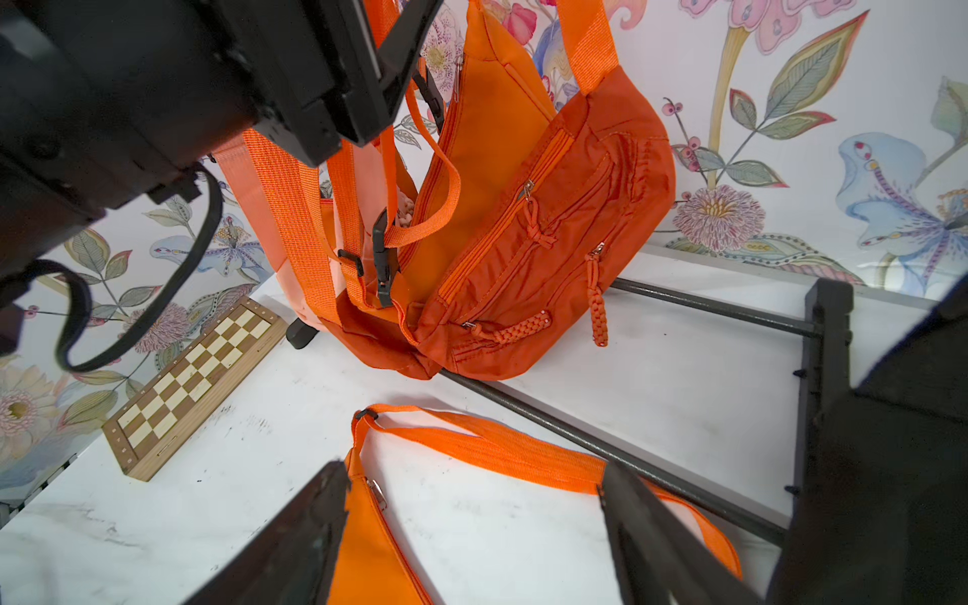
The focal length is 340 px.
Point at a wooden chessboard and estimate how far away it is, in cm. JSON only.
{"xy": [163, 414], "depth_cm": 45.5}
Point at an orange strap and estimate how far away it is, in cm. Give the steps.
Position in the image: (586, 34)
Edges: (565, 49), (611, 36)
Size in pixels = sqrt((611 - 565)^2 + (49 - 36)^2) = 48 px
Physical size: about 3.0 cm
Distance from the camera = focal length * physical size / size in pixels = 340 * 3.0 / 48 = 21.2 cm
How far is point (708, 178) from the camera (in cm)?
39.6
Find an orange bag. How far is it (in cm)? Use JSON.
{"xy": [542, 200], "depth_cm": 32.1}
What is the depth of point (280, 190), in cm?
25.1
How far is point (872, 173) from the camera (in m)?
0.322
